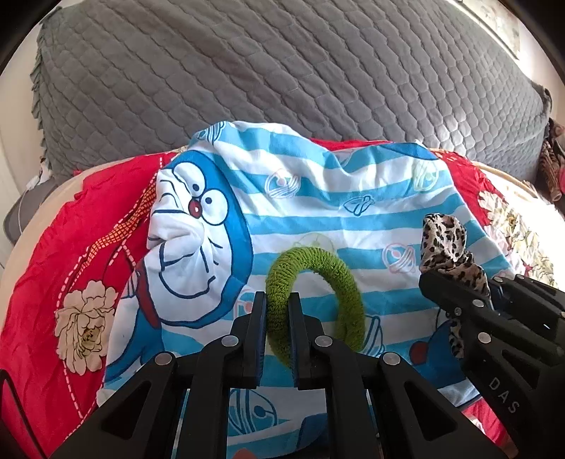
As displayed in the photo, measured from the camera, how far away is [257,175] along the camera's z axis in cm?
18.6

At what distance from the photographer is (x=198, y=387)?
0.175 ft

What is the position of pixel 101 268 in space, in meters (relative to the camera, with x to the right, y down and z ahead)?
(-0.177, 0.026, 0.163)

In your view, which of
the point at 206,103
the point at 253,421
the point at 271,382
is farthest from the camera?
the point at 206,103

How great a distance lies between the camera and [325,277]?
137 mm

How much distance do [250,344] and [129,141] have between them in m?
0.498

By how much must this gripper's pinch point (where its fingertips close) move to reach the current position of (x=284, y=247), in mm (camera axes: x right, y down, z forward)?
(5, -30, 66)

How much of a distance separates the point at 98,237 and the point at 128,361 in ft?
0.548

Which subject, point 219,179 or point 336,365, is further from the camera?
point 219,179

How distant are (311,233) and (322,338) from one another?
0.134m

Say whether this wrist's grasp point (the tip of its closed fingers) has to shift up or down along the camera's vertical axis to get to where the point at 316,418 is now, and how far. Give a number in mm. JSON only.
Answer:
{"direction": "down", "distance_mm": 52}

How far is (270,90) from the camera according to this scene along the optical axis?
34.7cm

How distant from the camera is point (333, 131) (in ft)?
1.339

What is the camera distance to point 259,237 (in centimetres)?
20.5

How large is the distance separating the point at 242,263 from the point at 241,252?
0.043 feet

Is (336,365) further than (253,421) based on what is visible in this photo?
No

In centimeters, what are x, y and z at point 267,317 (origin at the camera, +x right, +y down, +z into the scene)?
(-0.6, 4.0, 11.1)

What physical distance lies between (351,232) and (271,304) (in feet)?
0.411

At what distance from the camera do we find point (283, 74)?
1.072 feet

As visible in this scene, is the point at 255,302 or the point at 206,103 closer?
the point at 255,302

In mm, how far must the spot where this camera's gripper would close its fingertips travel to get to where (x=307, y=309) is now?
34

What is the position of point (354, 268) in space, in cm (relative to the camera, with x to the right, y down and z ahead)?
(6.4, 2.2, 17.6)

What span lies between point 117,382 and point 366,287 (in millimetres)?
185

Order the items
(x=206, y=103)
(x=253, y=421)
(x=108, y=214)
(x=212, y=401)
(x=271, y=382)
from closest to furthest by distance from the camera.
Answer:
(x=212, y=401) < (x=253, y=421) < (x=271, y=382) < (x=108, y=214) < (x=206, y=103)

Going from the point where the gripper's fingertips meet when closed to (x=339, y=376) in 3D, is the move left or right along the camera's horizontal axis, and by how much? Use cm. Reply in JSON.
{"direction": "right", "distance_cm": 2.0}

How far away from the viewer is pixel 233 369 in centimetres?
6.9

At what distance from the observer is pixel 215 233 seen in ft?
0.658
